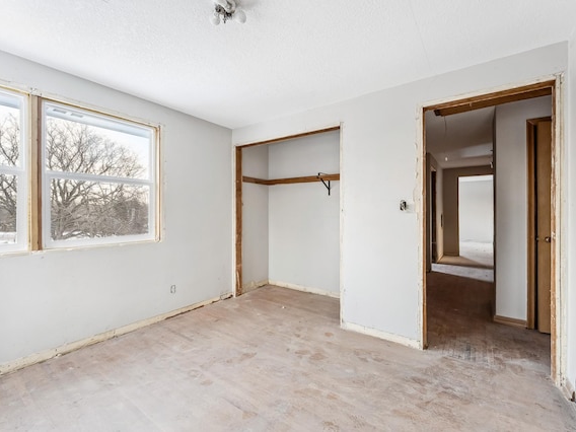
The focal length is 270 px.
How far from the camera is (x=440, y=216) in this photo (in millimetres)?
7282

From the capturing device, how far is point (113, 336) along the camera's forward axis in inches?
109

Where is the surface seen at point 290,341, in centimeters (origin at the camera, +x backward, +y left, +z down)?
(-267, -3, 123)

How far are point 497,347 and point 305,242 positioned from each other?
2.61 metres

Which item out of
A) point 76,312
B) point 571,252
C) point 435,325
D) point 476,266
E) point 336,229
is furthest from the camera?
point 476,266

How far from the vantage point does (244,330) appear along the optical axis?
2.94 meters

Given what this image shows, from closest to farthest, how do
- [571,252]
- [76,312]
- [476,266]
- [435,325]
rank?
[571,252] < [76,312] < [435,325] < [476,266]

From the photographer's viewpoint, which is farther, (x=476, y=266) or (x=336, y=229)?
(x=476, y=266)

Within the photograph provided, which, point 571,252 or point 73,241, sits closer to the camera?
point 571,252

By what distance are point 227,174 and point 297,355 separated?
263 cm

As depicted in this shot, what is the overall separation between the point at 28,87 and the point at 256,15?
2025mm

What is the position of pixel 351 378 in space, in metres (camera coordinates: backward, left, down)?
(-2.05, -0.48, 1.23)

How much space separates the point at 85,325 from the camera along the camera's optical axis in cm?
260

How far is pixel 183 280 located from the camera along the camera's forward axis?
345 centimetres

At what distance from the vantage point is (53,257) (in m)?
2.40

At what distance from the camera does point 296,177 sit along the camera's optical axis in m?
4.37

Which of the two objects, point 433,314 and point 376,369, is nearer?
point 376,369

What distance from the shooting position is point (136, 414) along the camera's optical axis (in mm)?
1717

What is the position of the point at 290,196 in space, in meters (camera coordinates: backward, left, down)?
(-4.53, -0.05, -0.33)

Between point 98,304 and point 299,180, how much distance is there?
2977 millimetres

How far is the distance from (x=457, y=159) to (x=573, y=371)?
18.4ft

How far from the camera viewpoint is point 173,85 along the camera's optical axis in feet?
8.75

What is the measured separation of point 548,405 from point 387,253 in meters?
1.45
